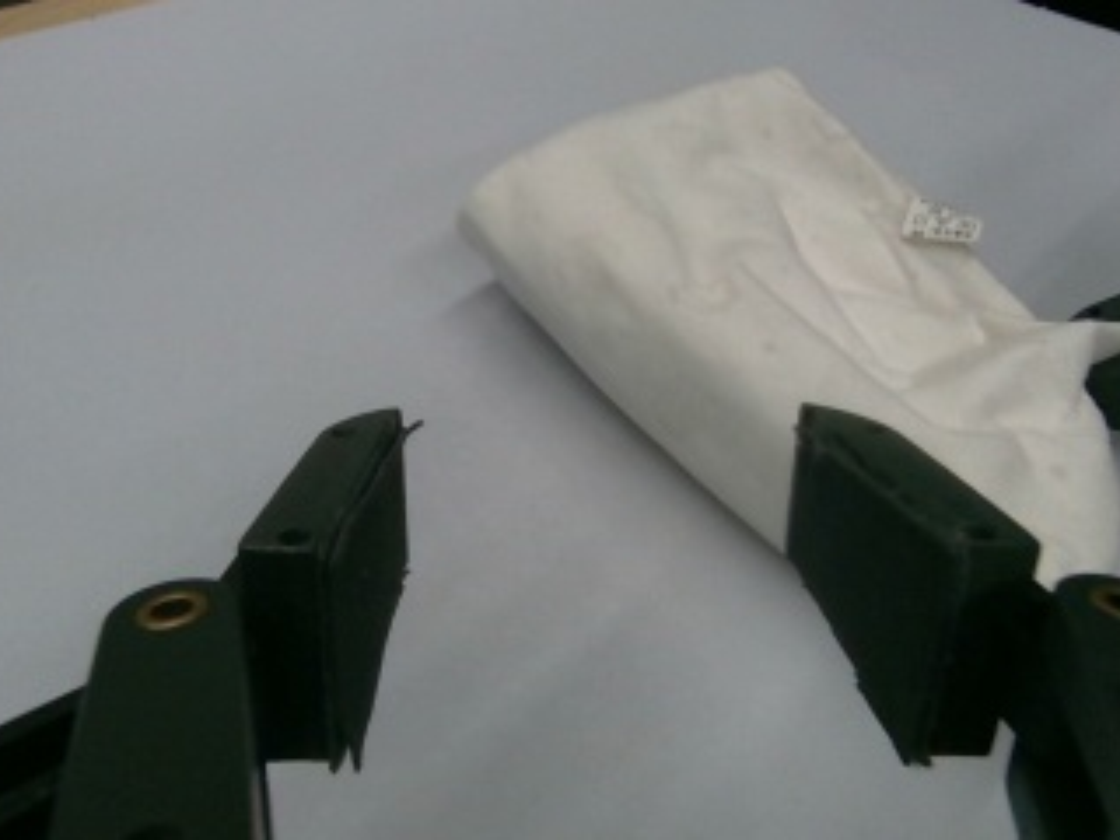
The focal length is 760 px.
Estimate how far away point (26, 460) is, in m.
0.19
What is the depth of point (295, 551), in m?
0.07
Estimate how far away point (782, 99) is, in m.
0.23
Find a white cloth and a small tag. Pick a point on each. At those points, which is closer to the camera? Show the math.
White cloth: pixel (687, 232), depth: about 19.3 cm
Small tag: pixel (932, 222), depth: about 21.4 cm
Compare the depths: 19.3 < 21.4
Closer: white cloth
